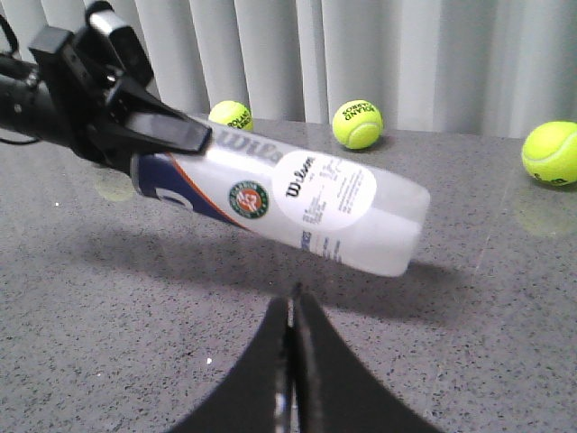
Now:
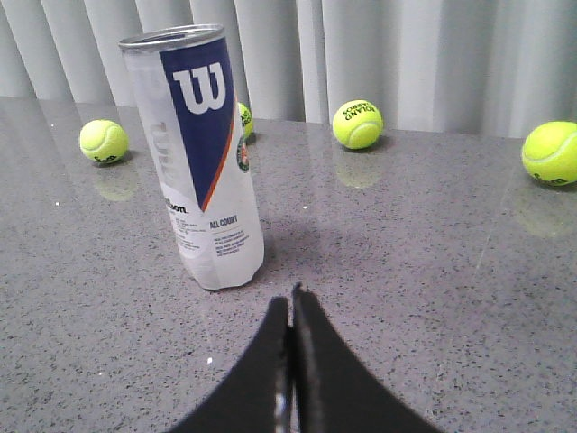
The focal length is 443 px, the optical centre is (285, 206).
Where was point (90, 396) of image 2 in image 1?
[89, 397]
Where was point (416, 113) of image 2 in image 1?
[415, 113]
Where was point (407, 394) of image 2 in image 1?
[406, 395]
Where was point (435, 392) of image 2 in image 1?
[434, 393]
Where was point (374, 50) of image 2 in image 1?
[374, 50]
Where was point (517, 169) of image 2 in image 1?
[517, 169]
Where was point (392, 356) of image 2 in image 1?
[392, 357]
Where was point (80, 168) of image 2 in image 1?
[80, 168]
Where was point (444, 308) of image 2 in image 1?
[443, 309]
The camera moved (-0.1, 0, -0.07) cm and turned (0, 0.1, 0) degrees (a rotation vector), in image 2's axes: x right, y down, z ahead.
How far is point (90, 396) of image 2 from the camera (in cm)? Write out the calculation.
Match in image 1: (89, 397)
Lens distortion: small
Without the rotation = (89, 397) rotated by (0, -0.1, 0) degrees = (88, 397)
Disparity in x = 88 - 90 = -2 px, too small to triangulate
Estimated depth ~ 30.8 cm
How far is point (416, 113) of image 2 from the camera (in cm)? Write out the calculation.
Match in image 1: (415, 113)
Lens distortion: small
Without the rotation = (415, 113) rotated by (0, -0.1, 0) degrees = (414, 113)
Disparity in x = 414 - 416 = -2 px, too small to triangulate
Estimated depth ~ 66.2 cm
